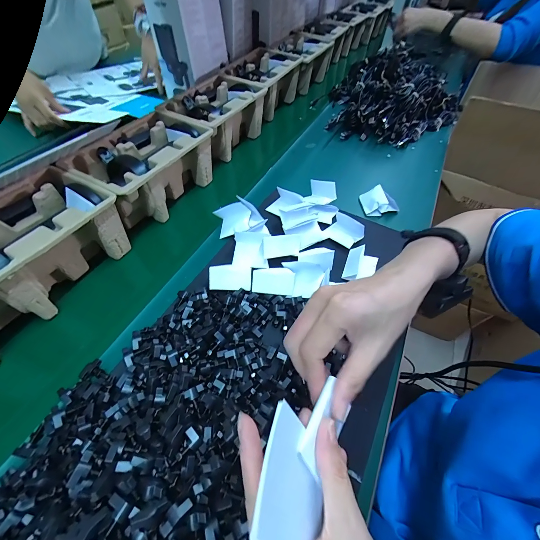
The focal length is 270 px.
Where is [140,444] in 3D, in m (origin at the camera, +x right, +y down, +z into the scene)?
(-0.120, 0.162, 0.248)

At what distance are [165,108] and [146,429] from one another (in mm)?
556

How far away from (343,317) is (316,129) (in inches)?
25.81

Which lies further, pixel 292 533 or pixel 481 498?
pixel 481 498

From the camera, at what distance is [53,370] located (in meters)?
0.415

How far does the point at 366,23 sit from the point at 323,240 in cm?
123.7

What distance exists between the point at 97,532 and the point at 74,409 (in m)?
0.136

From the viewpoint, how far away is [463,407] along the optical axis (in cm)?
25.5

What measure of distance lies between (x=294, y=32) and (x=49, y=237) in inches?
42.26

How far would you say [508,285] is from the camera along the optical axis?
286mm

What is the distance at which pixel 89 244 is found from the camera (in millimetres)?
413

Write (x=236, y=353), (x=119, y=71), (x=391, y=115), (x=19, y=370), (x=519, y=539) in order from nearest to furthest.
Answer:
(x=519, y=539)
(x=236, y=353)
(x=19, y=370)
(x=391, y=115)
(x=119, y=71)

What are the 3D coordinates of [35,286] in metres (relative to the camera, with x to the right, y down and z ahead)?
(-0.295, 0.020, 0.336)

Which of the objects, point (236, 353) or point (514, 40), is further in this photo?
point (514, 40)

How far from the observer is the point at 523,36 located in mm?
684

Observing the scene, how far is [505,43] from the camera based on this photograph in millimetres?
679

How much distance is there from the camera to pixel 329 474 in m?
0.160

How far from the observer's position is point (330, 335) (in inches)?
7.53

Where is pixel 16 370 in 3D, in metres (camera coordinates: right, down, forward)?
(-0.361, 0.143, 0.382)

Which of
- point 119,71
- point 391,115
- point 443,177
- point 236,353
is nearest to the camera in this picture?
point 236,353

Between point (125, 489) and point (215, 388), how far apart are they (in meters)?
0.117

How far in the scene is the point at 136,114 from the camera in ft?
2.249

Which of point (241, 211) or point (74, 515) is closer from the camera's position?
point (74, 515)
